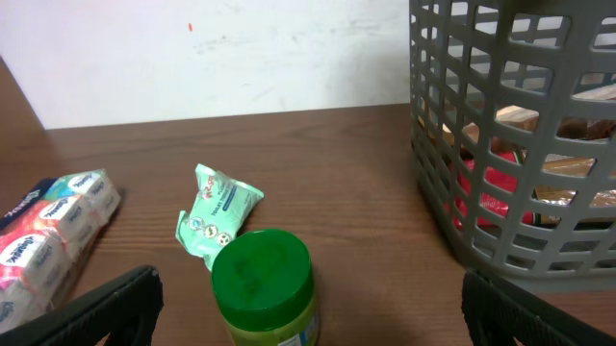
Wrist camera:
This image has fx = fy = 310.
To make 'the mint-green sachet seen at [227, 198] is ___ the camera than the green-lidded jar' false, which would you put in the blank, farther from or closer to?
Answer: closer to
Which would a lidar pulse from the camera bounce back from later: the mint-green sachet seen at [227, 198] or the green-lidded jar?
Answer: the mint-green sachet
